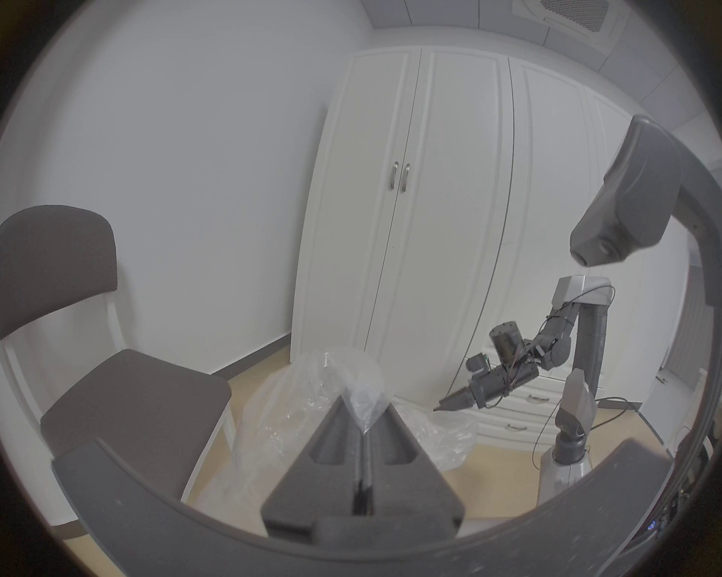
1. how much deeper in the frame is point x=260, y=333 than point x=337, y=277
Report lengths in centimetres.
21.1
2. how much deeper in the frame is point x=313, y=203 than point x=214, y=144
Report lengths in centimetres.
30.6
3. How far is point x=463, y=339 away from point x=337, y=277, in centimetres?
55.8
4. Give me the depth of point x=463, y=339. Report lengths in centimetres.
66.3
5. If you stretched a string from point x=247, y=139 straight to point x=260, y=333, how long would it be, in centimetres?
97.3
6. I want to know how far point x=496, y=419 is from the camera. Report lengths in centimetres.
64.0
7. distance from camera to point x=247, y=139, in centimetres?
59.8
